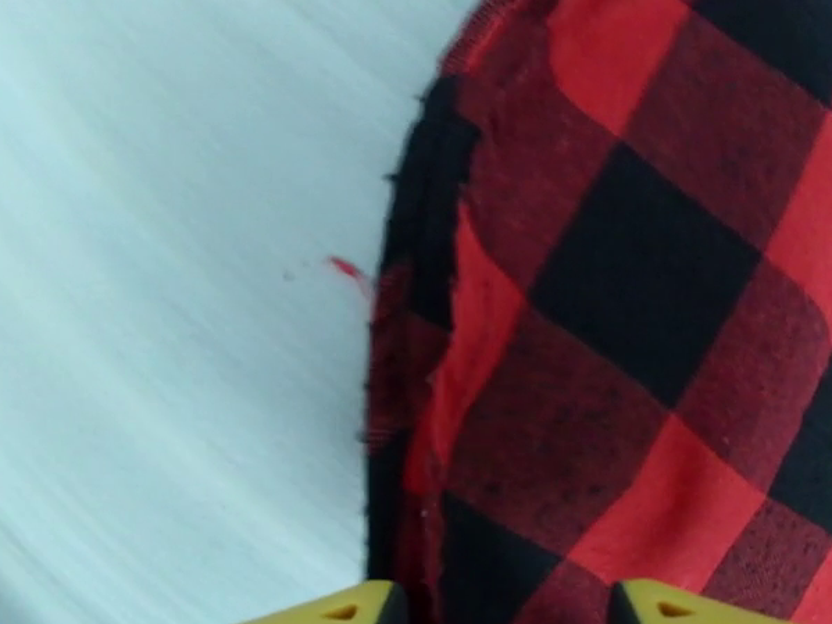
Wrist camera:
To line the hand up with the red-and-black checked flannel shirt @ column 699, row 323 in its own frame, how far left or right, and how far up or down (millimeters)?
right by 47 mm, up by 27 mm
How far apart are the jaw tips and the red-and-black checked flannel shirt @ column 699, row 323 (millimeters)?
roughly 80 mm
